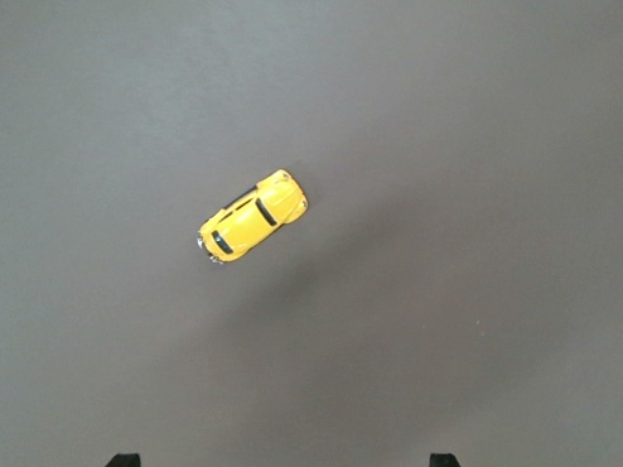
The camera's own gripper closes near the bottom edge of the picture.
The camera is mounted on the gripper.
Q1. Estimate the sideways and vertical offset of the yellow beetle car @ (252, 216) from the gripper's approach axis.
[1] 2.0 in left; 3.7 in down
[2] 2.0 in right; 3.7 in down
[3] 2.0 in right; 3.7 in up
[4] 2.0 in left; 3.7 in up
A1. [4] 2.0 in left; 3.7 in up

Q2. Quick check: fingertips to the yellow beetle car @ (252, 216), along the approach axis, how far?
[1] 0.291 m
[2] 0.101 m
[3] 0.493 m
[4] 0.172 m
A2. [1] 0.291 m

